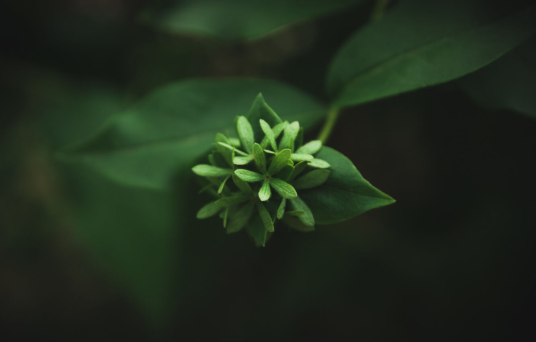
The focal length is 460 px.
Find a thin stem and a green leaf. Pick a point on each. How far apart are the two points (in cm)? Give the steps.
Thin stem: pixel (329, 124), depth ≈ 9.7 cm
Green leaf: pixel (179, 127), depth ≈ 9.8 cm
Difference across the image ≈ 3.2 cm
Depth difference = 9.8 - 9.7 = 0.1 cm
Distance = √(difference across the image² + depth difference²) = √(3.2² + 0.1²) = 3.2 cm
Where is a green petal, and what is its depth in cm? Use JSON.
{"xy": [211, 171], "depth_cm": 7.7}
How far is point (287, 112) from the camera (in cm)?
9.9
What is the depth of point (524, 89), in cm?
8.7
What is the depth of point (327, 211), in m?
0.075
